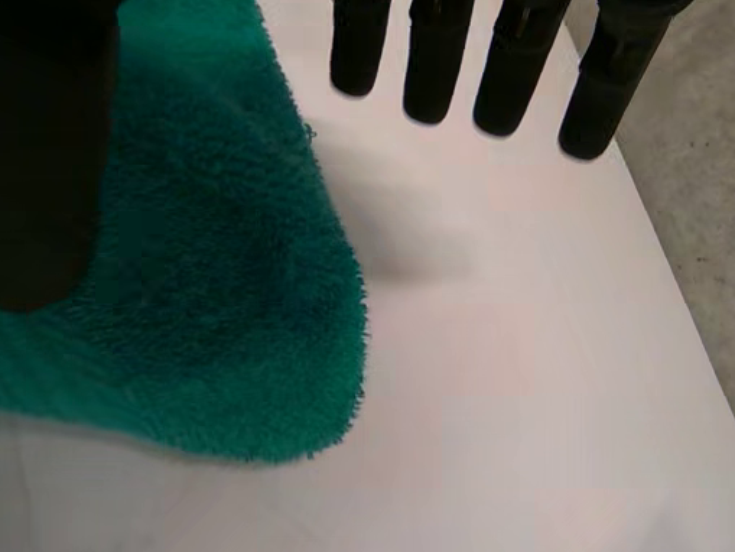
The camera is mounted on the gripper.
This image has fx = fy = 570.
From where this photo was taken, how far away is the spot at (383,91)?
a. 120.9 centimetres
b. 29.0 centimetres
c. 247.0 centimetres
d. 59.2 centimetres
b. 29.0 centimetres

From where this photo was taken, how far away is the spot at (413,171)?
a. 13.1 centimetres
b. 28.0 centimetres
b. 28.0 centimetres

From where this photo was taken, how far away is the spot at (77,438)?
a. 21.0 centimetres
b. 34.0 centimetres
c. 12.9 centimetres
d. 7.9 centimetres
c. 12.9 centimetres

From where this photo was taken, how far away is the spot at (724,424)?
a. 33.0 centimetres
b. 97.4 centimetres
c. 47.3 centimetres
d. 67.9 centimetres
c. 47.3 centimetres

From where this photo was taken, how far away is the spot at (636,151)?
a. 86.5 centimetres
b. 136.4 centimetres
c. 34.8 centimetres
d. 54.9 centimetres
d. 54.9 centimetres

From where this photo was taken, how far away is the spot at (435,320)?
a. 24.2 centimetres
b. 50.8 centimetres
a. 24.2 centimetres

